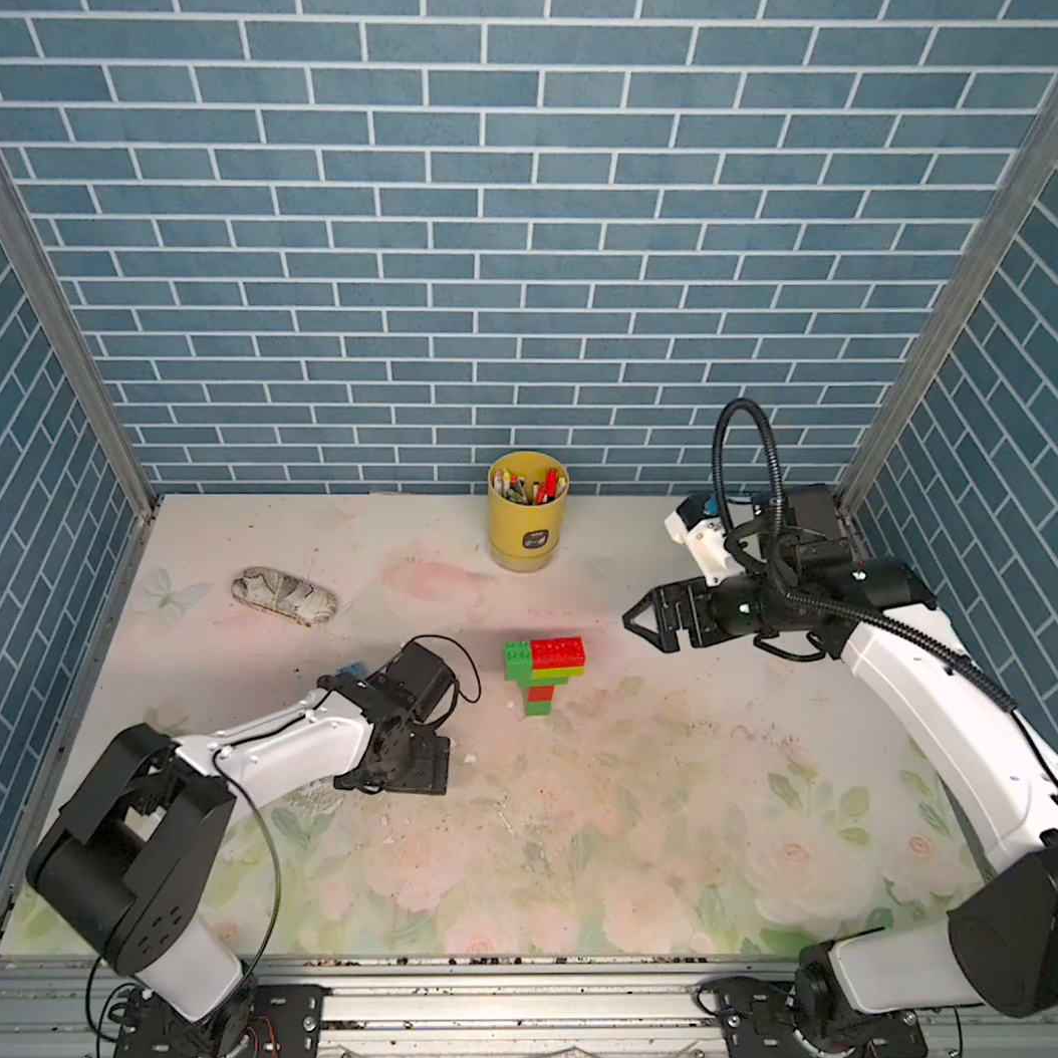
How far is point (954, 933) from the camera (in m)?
0.48
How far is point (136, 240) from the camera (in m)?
0.93
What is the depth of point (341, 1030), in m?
0.76
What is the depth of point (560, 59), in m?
0.78
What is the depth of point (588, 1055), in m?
0.74
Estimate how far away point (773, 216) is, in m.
0.91
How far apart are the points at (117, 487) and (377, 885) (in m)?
0.77
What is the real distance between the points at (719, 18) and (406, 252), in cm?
41.6
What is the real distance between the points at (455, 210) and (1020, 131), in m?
0.65
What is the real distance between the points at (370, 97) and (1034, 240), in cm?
79.3
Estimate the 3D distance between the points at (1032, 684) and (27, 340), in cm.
131.8
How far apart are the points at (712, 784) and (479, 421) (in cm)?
62.2
